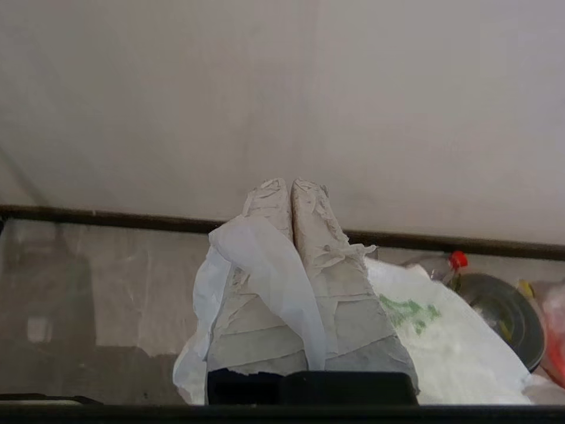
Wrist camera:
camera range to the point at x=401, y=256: 783 mm
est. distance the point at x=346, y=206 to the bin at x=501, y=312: 317 mm
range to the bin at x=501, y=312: 664 mm
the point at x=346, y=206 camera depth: 688 mm
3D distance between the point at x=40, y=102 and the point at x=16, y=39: 103 mm
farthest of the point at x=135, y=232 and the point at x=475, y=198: the point at x=135, y=232
